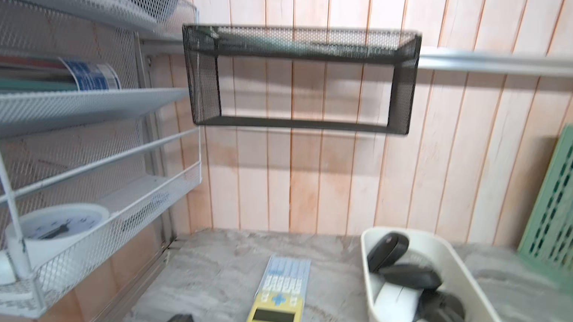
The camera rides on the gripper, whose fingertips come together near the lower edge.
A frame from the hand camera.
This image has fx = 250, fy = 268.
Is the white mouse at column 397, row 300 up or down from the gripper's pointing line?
down

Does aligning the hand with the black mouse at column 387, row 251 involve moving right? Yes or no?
yes

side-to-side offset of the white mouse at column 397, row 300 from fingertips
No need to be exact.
13 cm to the right

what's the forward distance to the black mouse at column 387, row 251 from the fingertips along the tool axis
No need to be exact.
roughly 29 cm

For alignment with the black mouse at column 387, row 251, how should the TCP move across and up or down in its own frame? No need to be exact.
14 cm to the right; 23 cm down

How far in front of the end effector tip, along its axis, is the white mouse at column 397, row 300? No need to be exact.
roughly 20 cm

